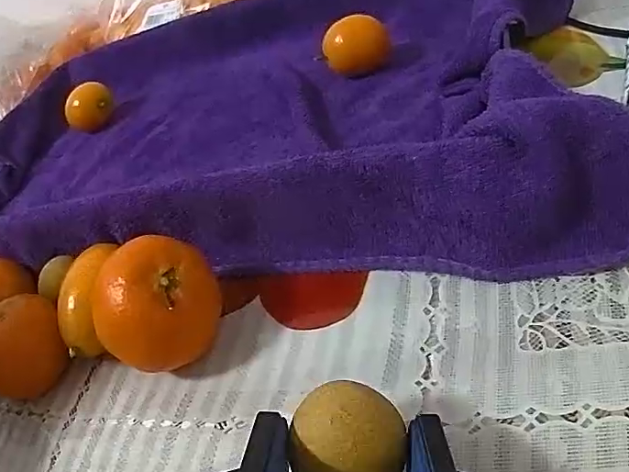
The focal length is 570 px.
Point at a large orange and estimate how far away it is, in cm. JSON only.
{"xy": [155, 305], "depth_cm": 15.7}
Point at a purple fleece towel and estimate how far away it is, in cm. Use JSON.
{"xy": [456, 160], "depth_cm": 15.0}
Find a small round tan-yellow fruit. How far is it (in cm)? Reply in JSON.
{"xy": [348, 438], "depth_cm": 10.9}
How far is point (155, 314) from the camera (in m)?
0.156
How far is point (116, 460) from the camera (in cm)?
16.0
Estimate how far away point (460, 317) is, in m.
0.159
